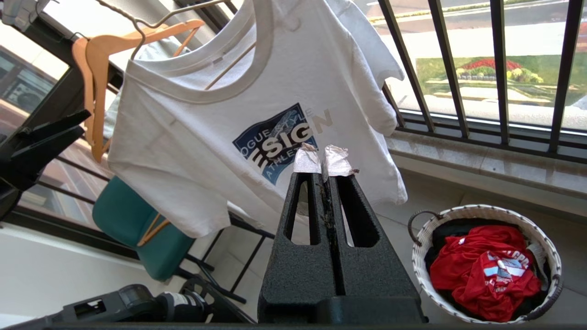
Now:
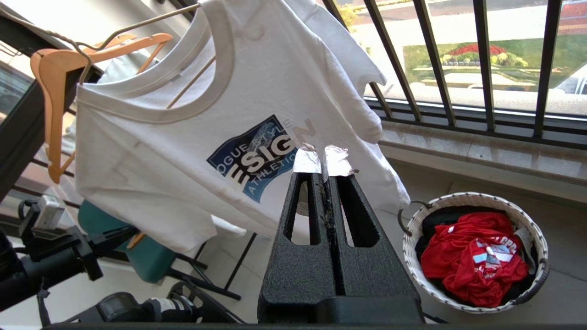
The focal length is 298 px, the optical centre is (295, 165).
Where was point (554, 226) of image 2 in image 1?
[568, 243]
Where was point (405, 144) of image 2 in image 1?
[416, 154]
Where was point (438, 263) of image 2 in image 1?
[448, 275]
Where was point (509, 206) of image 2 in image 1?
[522, 220]
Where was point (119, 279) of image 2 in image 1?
[128, 276]
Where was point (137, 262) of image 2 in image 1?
[148, 260]
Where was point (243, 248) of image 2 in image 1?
[251, 252]
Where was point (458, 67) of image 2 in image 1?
[471, 81]
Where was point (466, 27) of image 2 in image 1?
[481, 41]
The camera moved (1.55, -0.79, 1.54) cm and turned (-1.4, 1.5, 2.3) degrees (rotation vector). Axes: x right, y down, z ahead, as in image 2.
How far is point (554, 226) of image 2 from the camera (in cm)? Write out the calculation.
In image 1: (568, 243)
Lens distortion: small
With the camera's turn undone = (568, 243) rotated by (1.4, -1.5, -2.3) degrees = (555, 223)
Disparity in y = 223 - 226 = -3 px, too small to triangulate
Estimated depth ≈ 102.7 cm
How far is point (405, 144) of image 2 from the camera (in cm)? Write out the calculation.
In image 1: (416, 154)
Lens distortion: small
With the camera's turn undone = (416, 154) rotated by (1.4, -1.5, -2.3) degrees = (406, 142)
Disparity in y = 142 - 144 = -2 px, too small to triangulate
Estimated depth ≈ 120.3 cm
